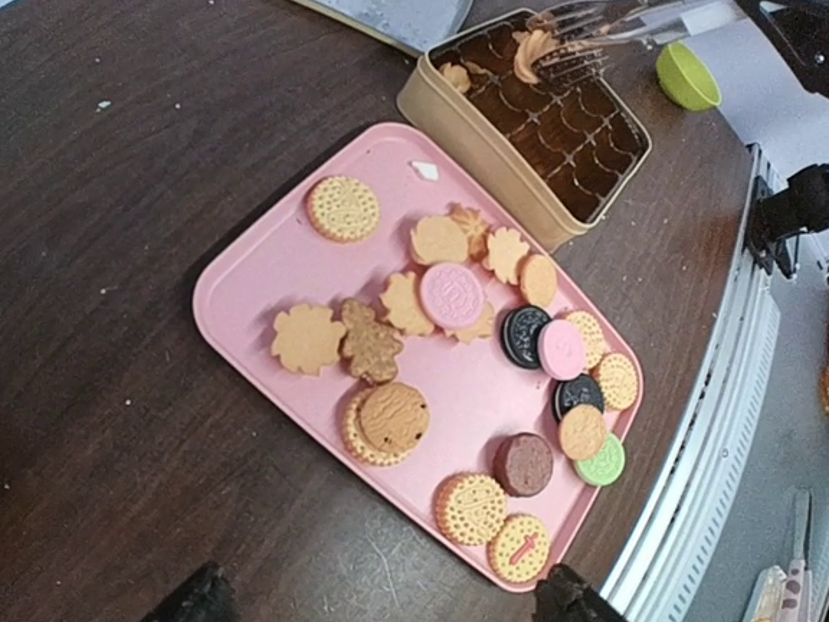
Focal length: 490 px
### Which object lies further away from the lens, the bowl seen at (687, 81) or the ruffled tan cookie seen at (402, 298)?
The bowl

